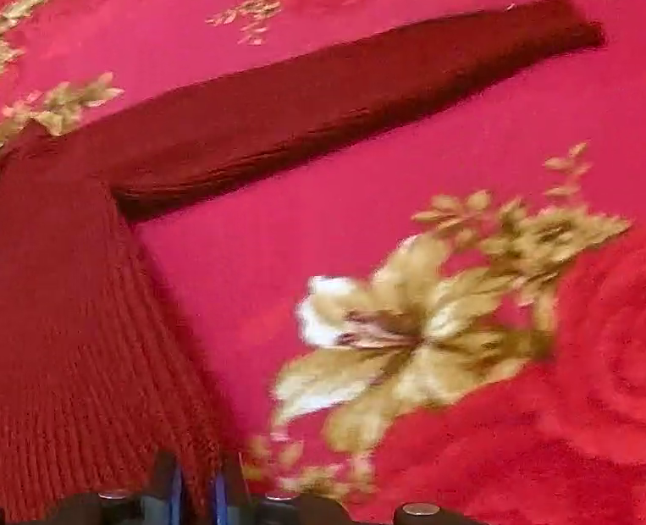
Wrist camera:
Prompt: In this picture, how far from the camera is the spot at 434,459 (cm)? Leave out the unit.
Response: 28.1

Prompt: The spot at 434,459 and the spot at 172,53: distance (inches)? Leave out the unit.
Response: 21.4

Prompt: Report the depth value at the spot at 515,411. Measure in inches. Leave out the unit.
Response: 11.3

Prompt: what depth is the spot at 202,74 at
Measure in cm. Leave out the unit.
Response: 60.6

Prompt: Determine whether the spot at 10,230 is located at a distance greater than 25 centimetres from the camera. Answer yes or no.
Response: yes

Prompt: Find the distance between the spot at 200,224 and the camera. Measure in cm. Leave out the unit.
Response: 44.1

